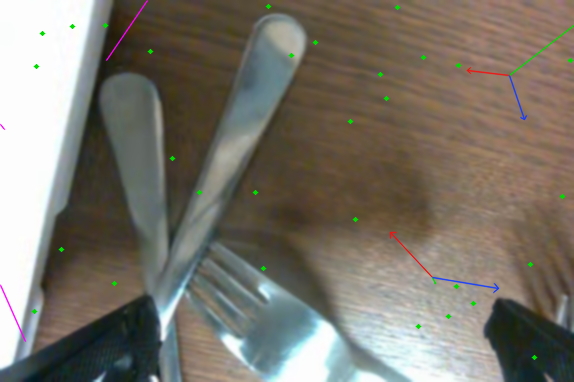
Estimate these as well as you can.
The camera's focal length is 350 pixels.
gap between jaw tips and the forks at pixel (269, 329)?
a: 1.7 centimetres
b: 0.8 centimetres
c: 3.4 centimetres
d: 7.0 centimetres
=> c
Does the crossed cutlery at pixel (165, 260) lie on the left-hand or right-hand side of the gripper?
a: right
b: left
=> b
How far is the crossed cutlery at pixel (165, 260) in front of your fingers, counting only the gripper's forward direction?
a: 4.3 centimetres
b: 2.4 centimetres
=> b
